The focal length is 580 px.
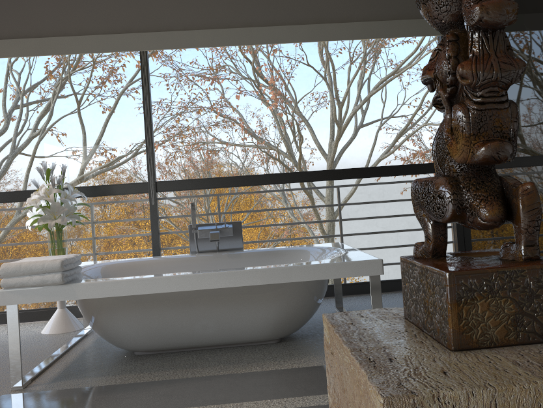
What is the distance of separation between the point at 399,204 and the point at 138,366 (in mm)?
4352

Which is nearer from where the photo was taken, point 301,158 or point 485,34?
point 485,34

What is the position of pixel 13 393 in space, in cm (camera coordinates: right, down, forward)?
(-125, 92, 288)

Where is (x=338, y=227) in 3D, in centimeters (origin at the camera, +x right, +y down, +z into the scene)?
(77, 27, 667)

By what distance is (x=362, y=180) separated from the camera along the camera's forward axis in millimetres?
6645

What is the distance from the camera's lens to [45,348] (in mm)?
3817

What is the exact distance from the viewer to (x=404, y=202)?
675 centimetres

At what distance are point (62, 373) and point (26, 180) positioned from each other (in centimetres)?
1426

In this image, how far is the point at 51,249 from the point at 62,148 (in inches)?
110

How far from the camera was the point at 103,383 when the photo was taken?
293 cm

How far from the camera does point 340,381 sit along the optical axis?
2.04ft

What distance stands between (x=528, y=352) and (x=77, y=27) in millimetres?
4952

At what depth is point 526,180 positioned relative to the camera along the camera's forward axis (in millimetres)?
3785

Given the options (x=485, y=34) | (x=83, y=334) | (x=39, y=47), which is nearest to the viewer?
(x=485, y=34)

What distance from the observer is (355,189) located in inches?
738

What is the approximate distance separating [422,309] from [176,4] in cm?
470

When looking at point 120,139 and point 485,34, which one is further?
point 120,139

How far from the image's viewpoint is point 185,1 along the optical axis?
4847 millimetres

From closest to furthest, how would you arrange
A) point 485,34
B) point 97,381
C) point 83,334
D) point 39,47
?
point 485,34
point 97,381
point 83,334
point 39,47

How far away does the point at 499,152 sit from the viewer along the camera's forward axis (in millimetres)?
543

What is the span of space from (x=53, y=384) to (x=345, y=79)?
16.7 feet

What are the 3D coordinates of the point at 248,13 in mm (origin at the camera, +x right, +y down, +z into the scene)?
(-197, -1623, 4874)

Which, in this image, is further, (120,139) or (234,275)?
(120,139)
